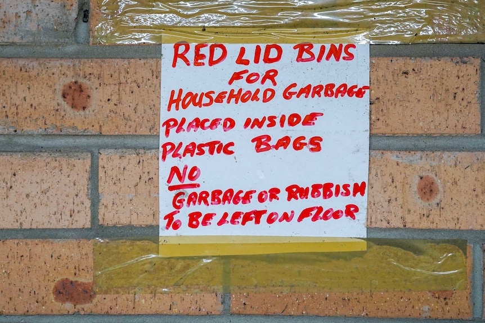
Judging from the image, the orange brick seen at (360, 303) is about 9 inches long.
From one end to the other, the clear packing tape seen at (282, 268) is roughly 14 inches.
